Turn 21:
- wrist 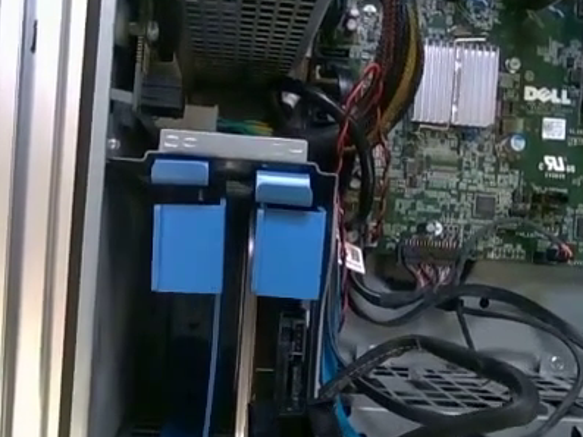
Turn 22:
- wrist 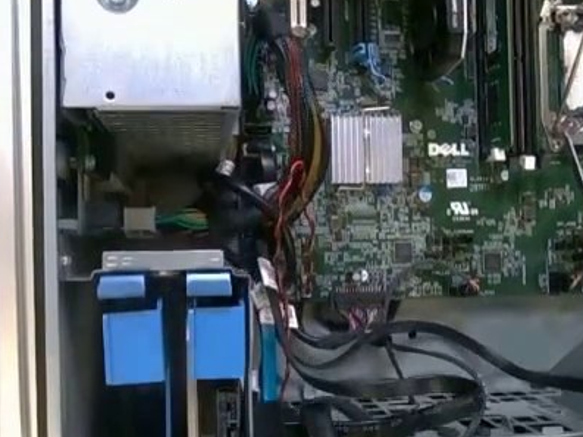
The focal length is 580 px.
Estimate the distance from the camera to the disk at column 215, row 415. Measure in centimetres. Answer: About 21.4 cm
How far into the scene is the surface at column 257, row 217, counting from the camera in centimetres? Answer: About 29.9 cm
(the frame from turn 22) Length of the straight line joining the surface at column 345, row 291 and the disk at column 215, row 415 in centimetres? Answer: About 15.9 cm
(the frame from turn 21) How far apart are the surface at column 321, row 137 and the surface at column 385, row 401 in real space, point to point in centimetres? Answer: About 11.2 cm
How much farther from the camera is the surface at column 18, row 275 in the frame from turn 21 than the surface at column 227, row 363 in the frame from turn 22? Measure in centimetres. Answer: 9.9 cm
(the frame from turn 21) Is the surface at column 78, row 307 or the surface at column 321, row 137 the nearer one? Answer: The surface at column 78, row 307
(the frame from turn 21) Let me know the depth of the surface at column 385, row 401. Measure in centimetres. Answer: About 22.2 cm
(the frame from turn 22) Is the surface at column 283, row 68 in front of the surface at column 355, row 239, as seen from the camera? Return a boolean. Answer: True
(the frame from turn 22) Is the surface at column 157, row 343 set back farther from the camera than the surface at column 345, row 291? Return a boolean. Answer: False
